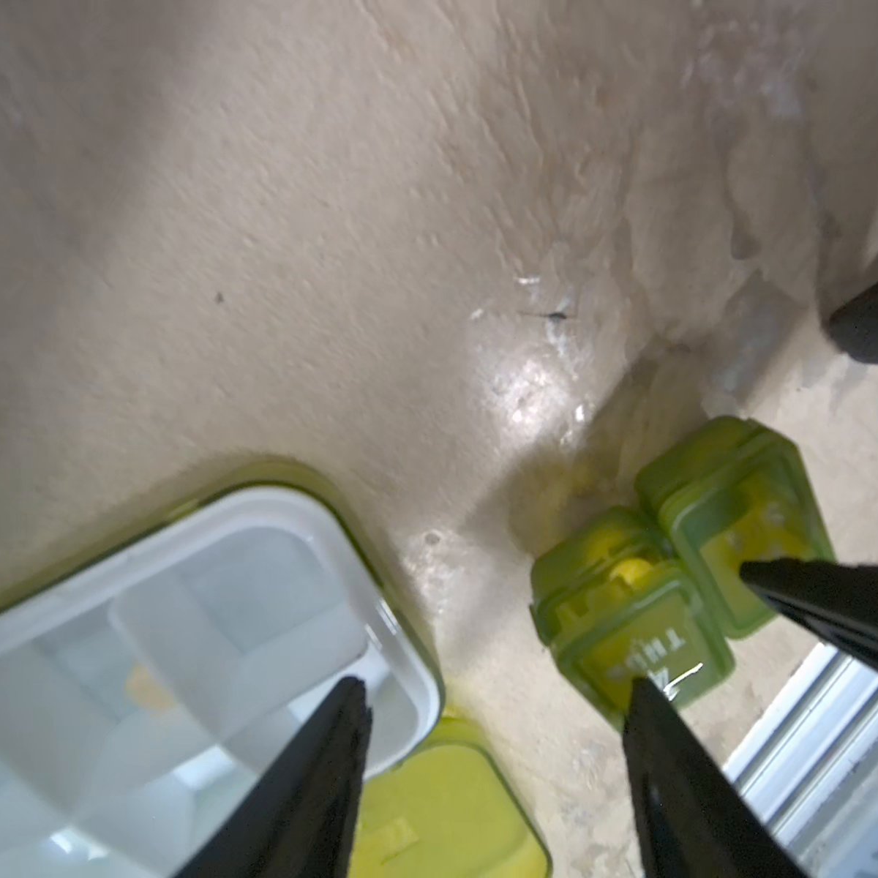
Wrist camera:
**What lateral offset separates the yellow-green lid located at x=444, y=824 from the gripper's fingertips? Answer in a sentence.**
In the left-right direction, the yellow-green lid located at x=444, y=824 is displaced from the claw by 1.5 cm left.

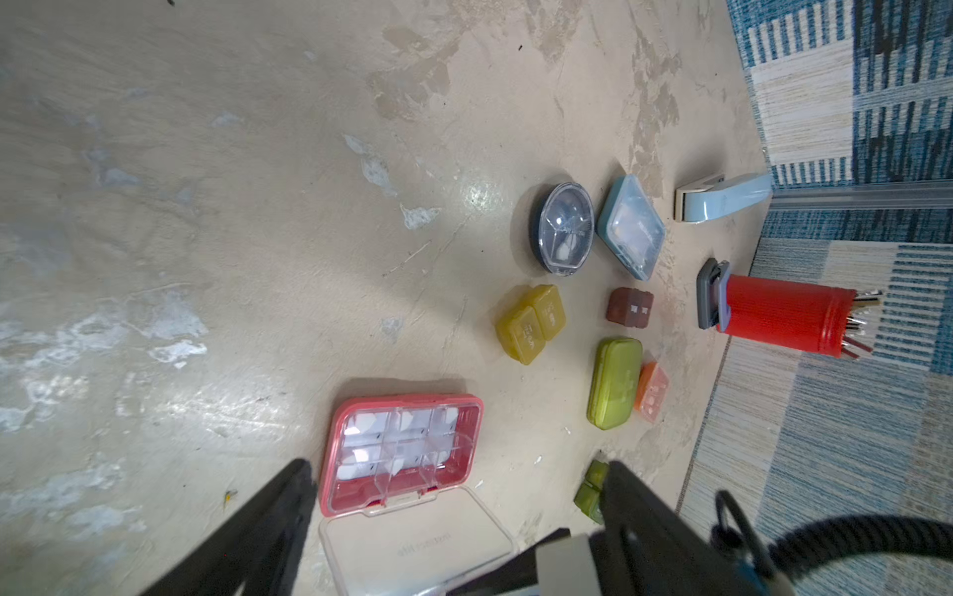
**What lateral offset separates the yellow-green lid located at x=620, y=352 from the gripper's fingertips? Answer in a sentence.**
In the left-right direction, the yellow-green lid located at x=620, y=352 is displaced from the claw by 17.7 cm right.

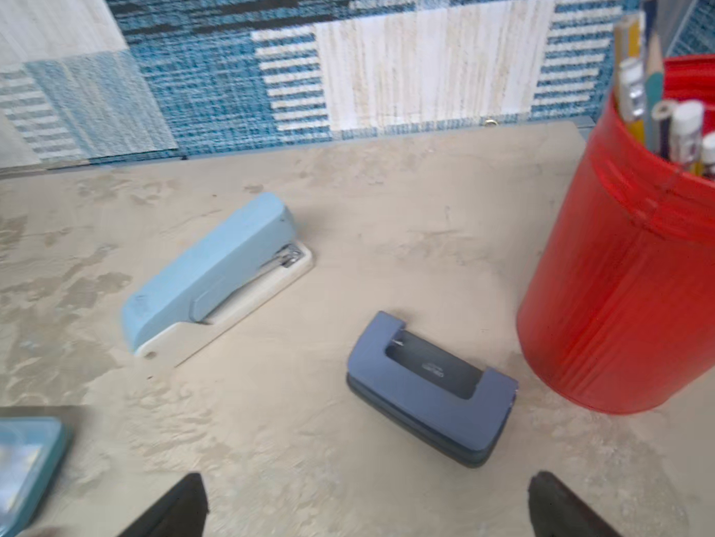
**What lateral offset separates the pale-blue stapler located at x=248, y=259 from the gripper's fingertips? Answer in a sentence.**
In the left-right direction, the pale-blue stapler located at x=248, y=259 is displaced from the claw by 9.5 cm left.

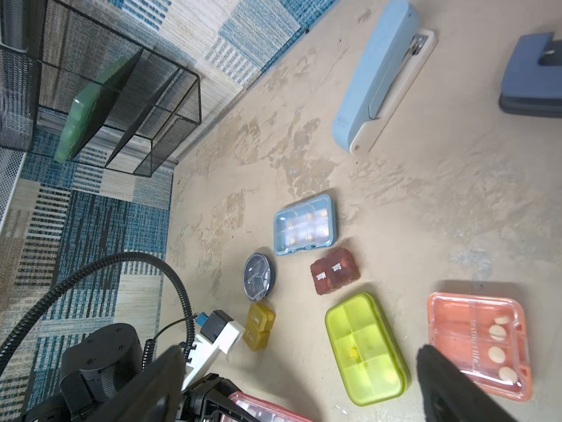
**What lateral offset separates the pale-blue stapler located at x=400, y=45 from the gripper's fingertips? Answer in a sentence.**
In the left-right direction, the pale-blue stapler located at x=400, y=45 is displaced from the claw by 10.4 cm right.

